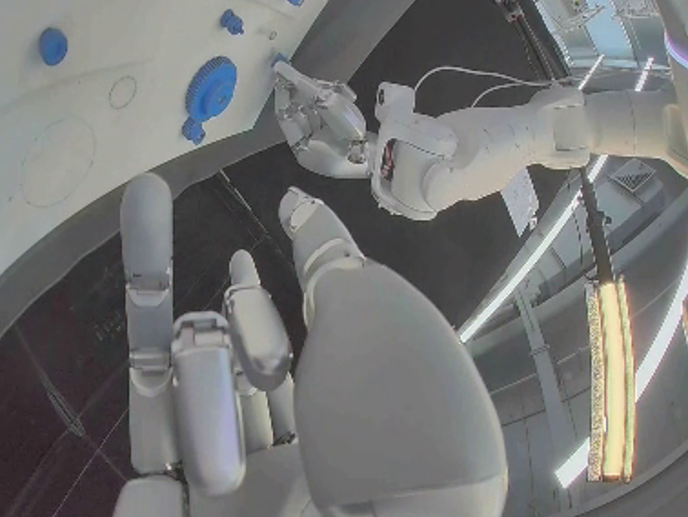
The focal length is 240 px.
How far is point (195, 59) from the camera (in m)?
0.163
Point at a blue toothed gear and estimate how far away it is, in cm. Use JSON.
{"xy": [210, 91], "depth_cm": 19.3}
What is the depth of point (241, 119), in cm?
32.0
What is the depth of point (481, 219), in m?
0.961
